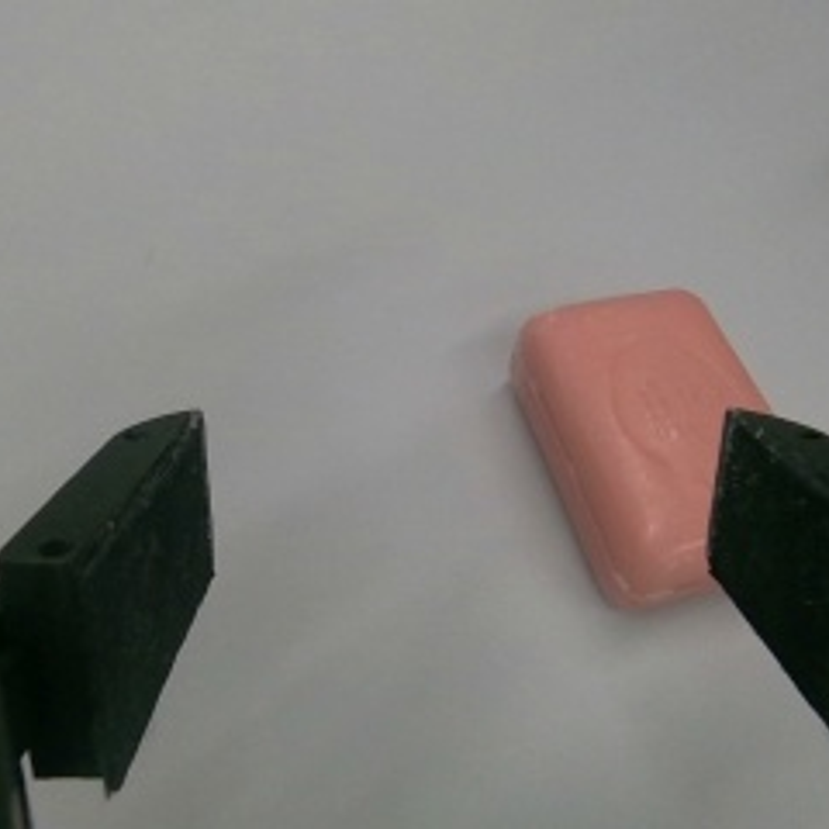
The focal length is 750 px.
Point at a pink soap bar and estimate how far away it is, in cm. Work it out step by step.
Position in the image: (630, 374)
Edge pixels: (557, 480), (757, 396)
Size in the image = √((757 - 557)² + (480 - 396)²) = 217 px
Actual size ≈ 5.3 cm
Depth = focal length × actual size / size in the image = 750 × 5.3 / 217 = 18.3 cm
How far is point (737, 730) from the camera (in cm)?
16.6
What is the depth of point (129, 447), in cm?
8.9
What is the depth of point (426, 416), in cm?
20.5
